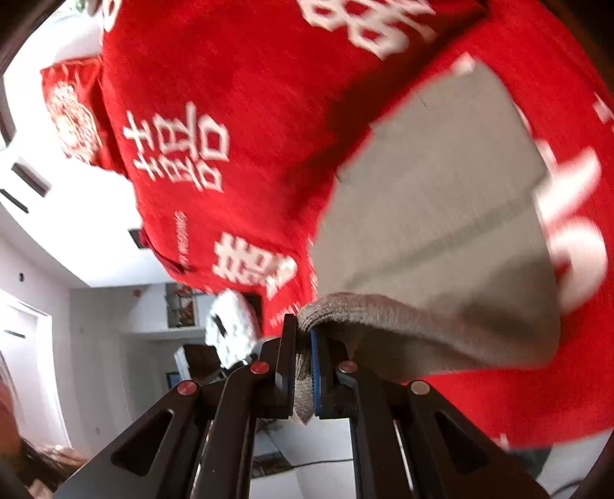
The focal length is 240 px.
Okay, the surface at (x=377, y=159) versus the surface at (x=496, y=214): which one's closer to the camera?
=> surface at (x=496, y=214)
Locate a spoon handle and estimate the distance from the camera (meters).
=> No spoon handle in view
